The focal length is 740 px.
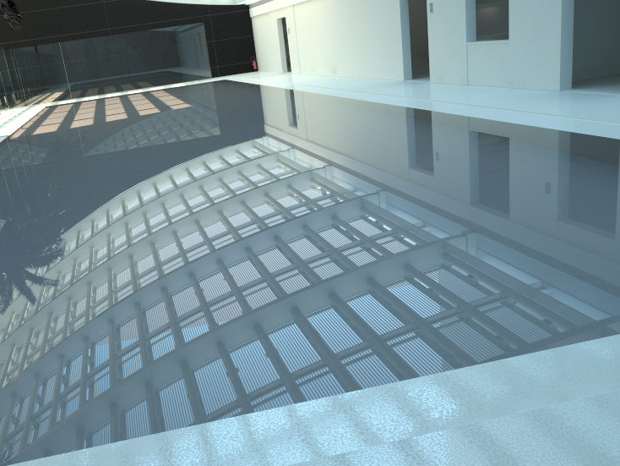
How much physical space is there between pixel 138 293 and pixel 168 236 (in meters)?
1.68

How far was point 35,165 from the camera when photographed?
13.7 meters

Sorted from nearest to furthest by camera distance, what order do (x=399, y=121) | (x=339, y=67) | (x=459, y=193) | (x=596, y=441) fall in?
1. (x=596, y=441)
2. (x=459, y=193)
3. (x=399, y=121)
4. (x=339, y=67)

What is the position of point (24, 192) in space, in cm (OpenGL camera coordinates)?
(-417, 60, -1075)

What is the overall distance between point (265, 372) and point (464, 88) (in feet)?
46.0

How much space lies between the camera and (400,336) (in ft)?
13.4

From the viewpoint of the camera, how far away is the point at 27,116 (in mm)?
29301

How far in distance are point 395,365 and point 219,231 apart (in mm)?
3573

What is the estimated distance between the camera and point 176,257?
245 inches

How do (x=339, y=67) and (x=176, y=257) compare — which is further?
(x=339, y=67)

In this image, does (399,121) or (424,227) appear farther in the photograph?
(399,121)

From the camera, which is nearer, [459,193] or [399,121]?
[459,193]

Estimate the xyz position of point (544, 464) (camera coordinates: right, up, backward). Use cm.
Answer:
(86, -84, -266)

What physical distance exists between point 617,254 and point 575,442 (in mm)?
2541

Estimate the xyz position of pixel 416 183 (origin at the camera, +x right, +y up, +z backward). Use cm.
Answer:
(112, 51, -801)

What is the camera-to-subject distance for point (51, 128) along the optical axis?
21.6m

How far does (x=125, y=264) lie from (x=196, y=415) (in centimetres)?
306

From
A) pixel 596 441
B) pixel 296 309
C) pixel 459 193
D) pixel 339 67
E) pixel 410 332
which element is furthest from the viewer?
pixel 339 67

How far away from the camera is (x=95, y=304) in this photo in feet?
17.2

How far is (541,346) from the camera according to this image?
3.75 m

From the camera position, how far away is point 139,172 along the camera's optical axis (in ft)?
37.0

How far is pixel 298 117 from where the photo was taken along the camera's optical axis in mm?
15963

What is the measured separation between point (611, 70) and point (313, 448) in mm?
14244
